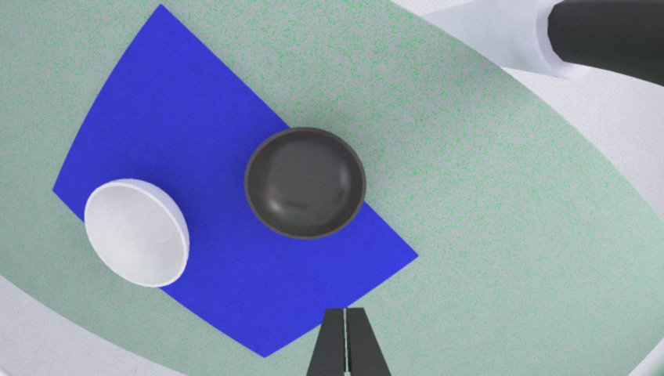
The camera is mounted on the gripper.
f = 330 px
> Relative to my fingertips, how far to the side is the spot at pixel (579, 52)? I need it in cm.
18.4 cm right
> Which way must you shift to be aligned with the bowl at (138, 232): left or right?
Left
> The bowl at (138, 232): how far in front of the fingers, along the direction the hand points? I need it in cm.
Approximately 15.1 cm
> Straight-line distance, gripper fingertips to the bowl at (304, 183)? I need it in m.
Approximately 0.159 m
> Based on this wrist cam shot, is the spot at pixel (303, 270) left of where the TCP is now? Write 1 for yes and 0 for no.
1
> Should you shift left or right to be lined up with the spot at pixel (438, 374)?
Right
